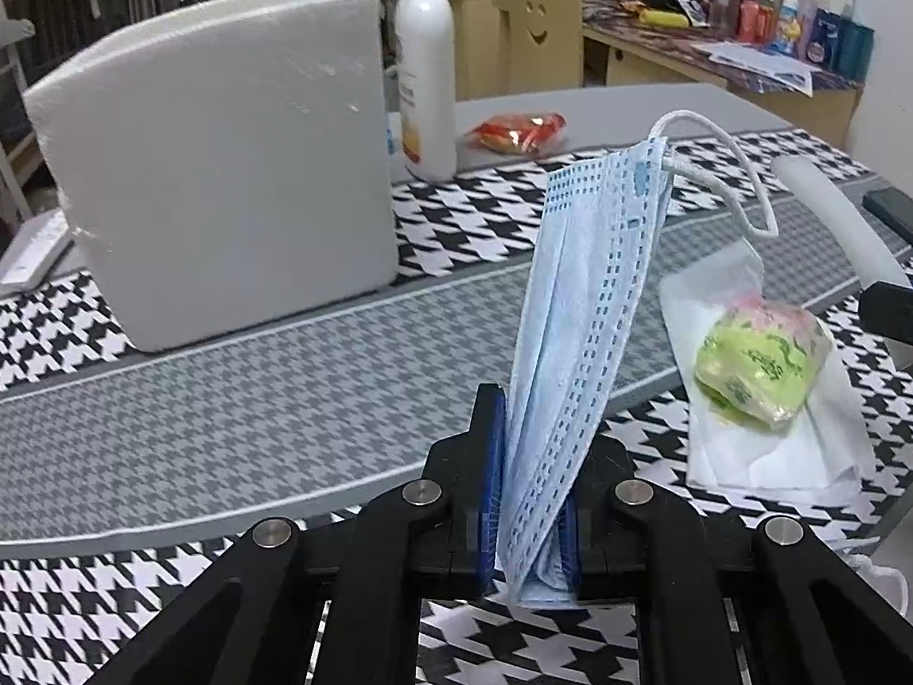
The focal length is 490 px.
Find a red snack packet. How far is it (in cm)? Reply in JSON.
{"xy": [510, 134], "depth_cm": 40.5}
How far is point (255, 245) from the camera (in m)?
0.214
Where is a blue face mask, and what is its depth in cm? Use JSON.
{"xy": [607, 207], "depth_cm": 9.5}
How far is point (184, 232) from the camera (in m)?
0.190
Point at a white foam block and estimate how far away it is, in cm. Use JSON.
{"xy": [213, 145], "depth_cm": 17.7}
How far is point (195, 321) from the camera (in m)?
0.219
